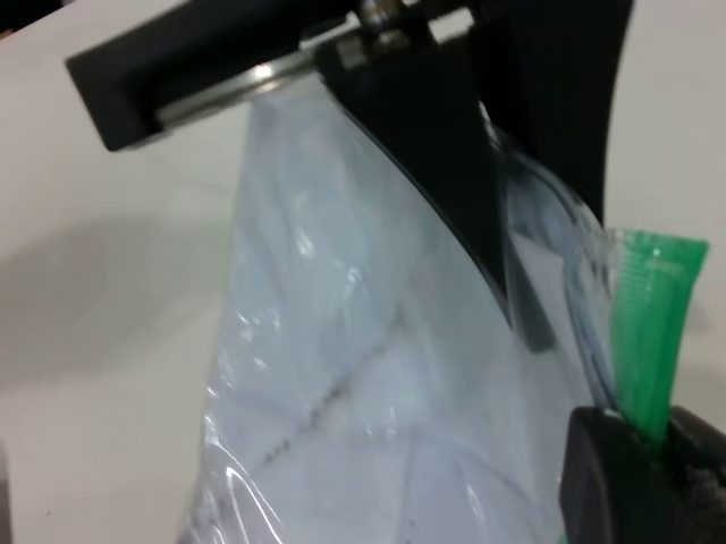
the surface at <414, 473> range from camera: 0.287 metres
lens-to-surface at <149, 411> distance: 0.358 metres
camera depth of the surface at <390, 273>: 0.338 metres
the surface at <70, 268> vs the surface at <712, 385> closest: the surface at <712, 385>
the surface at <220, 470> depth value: 0.321 metres
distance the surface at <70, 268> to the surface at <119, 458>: 0.139 metres
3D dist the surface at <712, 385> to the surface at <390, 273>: 0.146 metres
